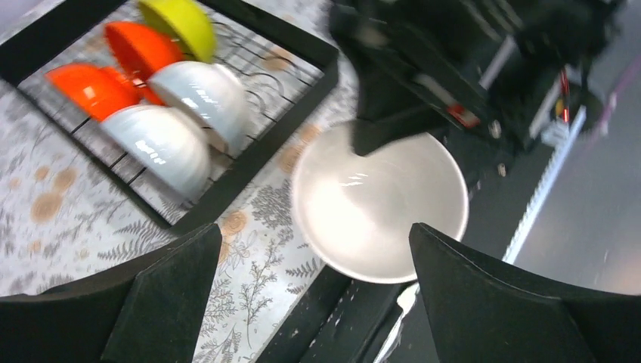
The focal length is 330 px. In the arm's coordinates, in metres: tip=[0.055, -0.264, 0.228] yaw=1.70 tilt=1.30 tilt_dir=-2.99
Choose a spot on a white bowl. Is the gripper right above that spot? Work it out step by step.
White bowl: pixel (147, 128)
Where the gripper would land: (323, 252)
Offset right in the image ≈ -0.167 m
Offset up in the image ≈ 0.128 m
Image right, in the arm's axes = (cos(yaw), sin(yaw)) = (cos(1.70), sin(1.70)) = (-0.129, 0.992)
Image up, in the arm's axes = (-sin(yaw), cos(yaw)) = (-0.992, -0.129)
Move = offset right × image right + offset up × image up = -0.167 × (-0.129, 0.992) + 0.128 × (-0.992, -0.129) = (-0.105, -0.182) m
New position = tip + move = (0.055, -0.264) + (-0.105, -0.182) = (-0.050, -0.446) m
Length of the move = √((-0.105)² + (-0.182)²) = 0.210 m
Lined up (within 0.02 m)? 0.210 ≥ 0.02, so no
